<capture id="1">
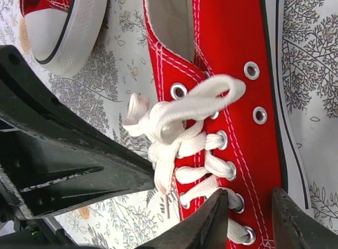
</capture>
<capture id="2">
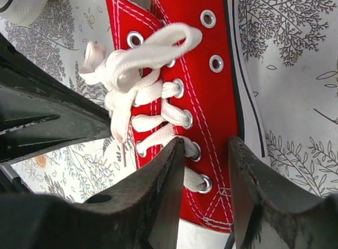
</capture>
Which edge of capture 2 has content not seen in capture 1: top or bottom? Bottom.
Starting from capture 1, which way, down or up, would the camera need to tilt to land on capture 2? Down.
